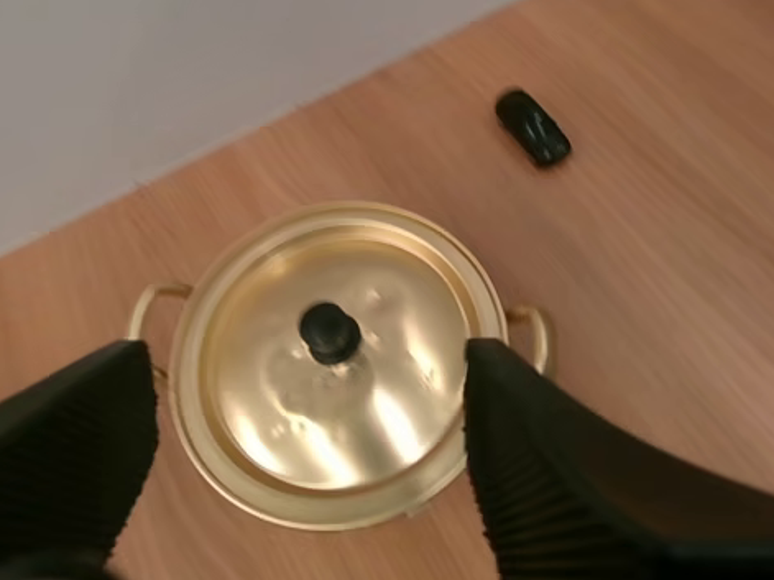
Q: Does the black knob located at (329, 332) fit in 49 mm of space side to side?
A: yes
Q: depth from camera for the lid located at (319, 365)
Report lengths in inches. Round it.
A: about 12 in
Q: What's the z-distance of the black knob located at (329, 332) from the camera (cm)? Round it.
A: about 30 cm
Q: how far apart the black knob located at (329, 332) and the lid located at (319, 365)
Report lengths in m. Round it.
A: about 0.03 m
